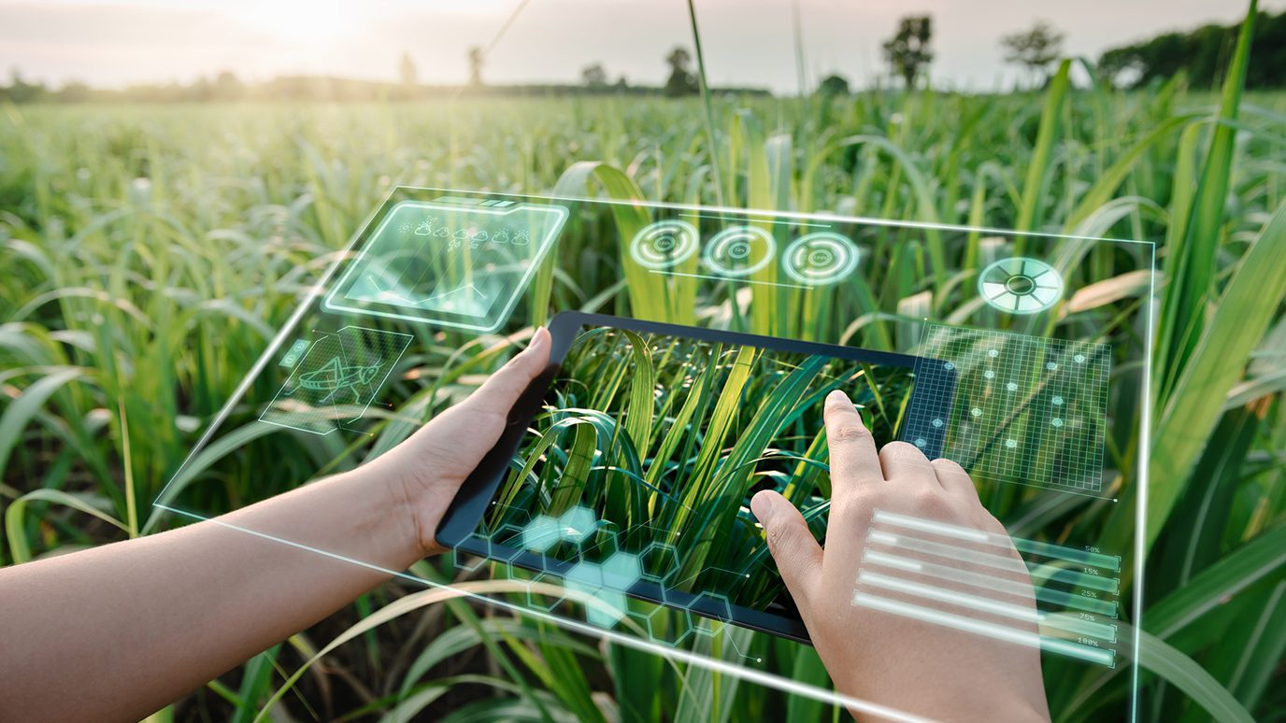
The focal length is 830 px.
Find the difference in distance from the camera, pixel (473, 228) versus pixel (715, 610). (in mm)
approximately 208 millimeters
what is distance of the tablet near (669, 463) to the camera
(in mm)
approximately 414 millimeters
please estimate depth for pixel (884, 496)
(in mm)
approximately 371 millimeters
How far is pixel (1072, 389) from me, looking through this camera? (in mm)
approximately 405 millimeters
Could you work out the distance between the tablet near (669, 463) and pixel (715, 610)? (in mm)
approximately 77 millimeters
How much distance lies between pixel (1072, 389) and pixel (884, 496), point to point? (in mm)
approximately 116 millimeters
